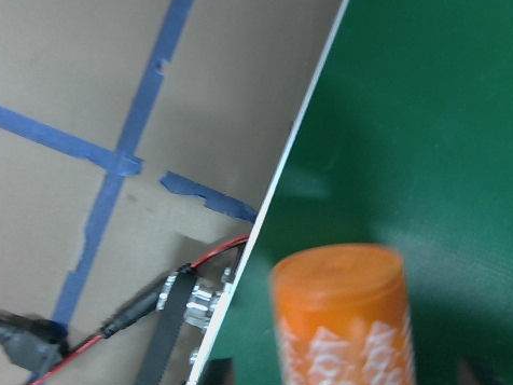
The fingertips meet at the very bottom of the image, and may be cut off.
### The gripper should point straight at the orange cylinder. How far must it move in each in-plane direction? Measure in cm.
right: 0.1 centimetres, then up: 0.9 centimetres

